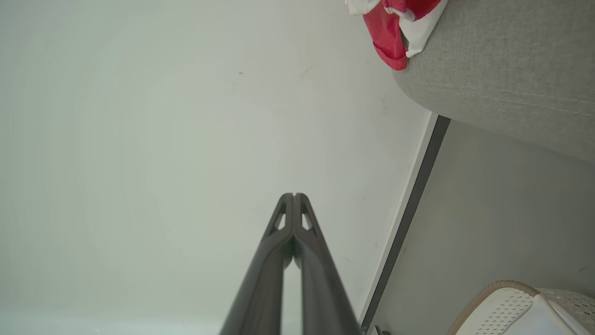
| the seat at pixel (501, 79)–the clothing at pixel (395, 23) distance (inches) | 6.1 |
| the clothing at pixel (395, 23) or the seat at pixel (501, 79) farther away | clothing |
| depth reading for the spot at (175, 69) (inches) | 21.6 |
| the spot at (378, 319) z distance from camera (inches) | 38.4 |
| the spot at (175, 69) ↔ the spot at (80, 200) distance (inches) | 20.8 |
